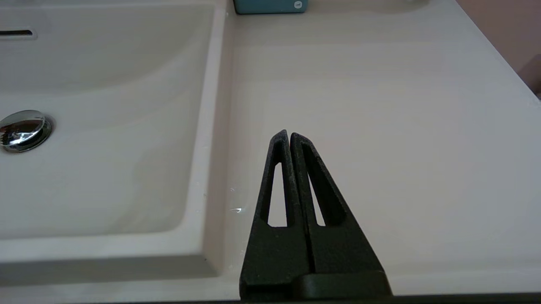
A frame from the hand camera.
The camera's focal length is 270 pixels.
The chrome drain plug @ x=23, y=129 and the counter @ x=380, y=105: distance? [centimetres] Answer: 48.1 centimetres
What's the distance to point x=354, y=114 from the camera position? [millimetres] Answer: 323 millimetres
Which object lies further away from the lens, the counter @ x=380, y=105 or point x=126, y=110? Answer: point x=126, y=110
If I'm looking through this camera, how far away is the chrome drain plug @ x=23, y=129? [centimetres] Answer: 37.6 centimetres
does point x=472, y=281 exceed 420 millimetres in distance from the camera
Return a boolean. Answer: false
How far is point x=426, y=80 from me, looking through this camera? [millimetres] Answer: 354 millimetres
